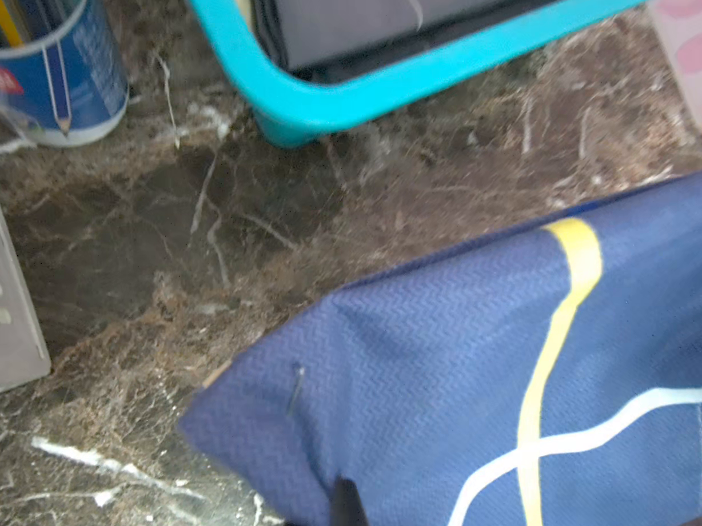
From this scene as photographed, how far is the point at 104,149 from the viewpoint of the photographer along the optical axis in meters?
0.203

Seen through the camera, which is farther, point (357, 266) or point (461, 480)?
point (357, 266)

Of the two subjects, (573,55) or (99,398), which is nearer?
(99,398)

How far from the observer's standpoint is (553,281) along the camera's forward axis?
109mm

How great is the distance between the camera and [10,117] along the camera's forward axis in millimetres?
166

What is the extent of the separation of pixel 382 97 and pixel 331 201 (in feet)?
0.340

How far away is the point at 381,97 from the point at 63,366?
0.189m

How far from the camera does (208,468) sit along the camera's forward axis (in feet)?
0.635

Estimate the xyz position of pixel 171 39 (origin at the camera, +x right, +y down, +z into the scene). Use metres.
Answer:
(-0.107, -0.123, 0.226)

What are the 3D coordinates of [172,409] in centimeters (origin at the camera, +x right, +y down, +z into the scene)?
(-9.4, 7.2, 19.3)

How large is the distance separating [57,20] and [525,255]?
6.81 inches

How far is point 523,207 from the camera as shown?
11.49 inches

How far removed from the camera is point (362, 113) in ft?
0.454

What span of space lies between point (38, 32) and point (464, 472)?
20.8 cm

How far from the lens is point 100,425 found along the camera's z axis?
0.593ft

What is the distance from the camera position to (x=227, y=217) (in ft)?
0.719

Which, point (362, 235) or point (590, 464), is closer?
point (590, 464)

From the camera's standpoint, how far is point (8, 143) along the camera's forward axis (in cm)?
18.8

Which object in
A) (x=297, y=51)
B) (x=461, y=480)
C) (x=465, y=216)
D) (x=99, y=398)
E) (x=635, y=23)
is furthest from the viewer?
(x=635, y=23)

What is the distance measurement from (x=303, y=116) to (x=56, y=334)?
162mm

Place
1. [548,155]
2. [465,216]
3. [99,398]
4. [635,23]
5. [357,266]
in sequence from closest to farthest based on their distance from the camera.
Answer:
[99,398]
[357,266]
[465,216]
[548,155]
[635,23]

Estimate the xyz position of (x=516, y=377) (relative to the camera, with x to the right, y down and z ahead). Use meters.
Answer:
(0.055, 0.036, 0.130)

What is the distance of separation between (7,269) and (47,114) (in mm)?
70
